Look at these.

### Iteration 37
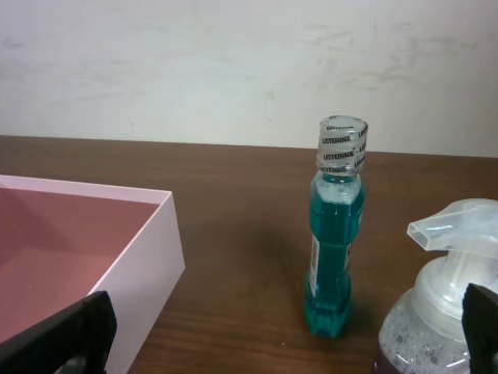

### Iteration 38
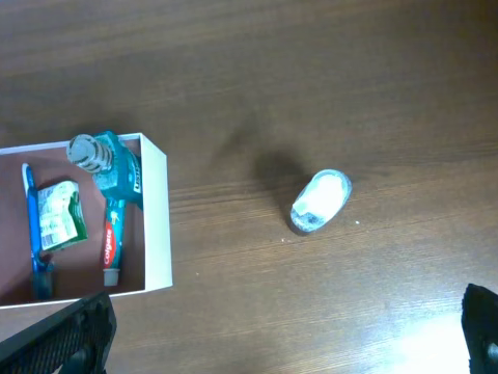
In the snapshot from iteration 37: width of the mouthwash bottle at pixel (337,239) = 33 mm
